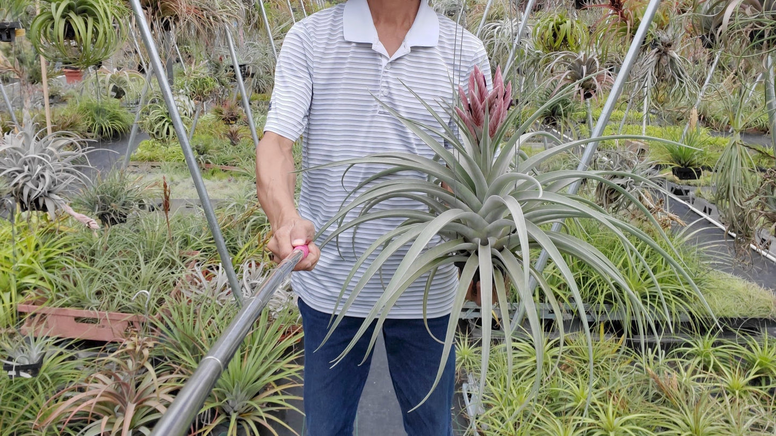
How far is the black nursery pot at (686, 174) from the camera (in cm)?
392.4
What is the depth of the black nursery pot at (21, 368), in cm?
145.1
